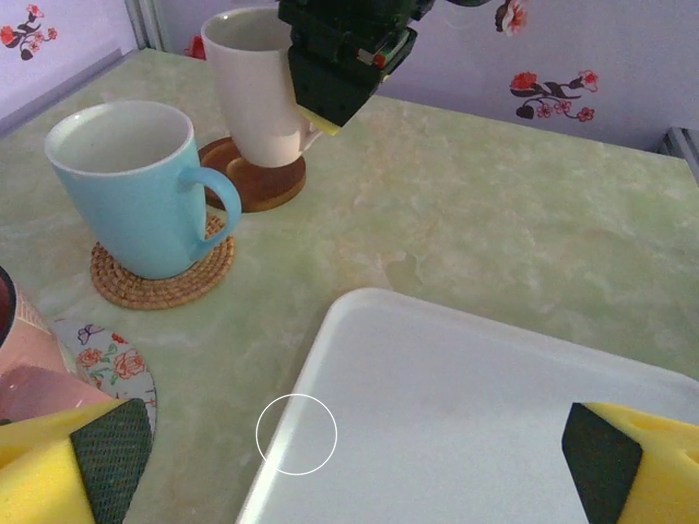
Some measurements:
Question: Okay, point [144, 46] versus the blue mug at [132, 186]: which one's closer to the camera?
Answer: the blue mug at [132, 186]

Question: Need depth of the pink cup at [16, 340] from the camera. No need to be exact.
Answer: 0.16 m

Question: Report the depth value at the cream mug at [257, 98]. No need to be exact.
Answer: 0.30 m

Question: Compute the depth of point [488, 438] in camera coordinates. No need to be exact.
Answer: 0.26 m

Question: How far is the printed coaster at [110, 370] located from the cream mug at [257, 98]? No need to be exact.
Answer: 0.21 m

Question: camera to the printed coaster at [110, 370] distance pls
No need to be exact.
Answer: 0.27 m

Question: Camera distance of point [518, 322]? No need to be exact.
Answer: 0.32 m

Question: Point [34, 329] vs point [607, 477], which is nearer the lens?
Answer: point [607, 477]

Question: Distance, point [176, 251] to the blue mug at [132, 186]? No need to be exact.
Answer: 0.07 m

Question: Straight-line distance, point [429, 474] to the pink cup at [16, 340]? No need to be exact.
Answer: 0.21 m

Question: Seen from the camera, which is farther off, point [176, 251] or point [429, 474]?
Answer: point [176, 251]

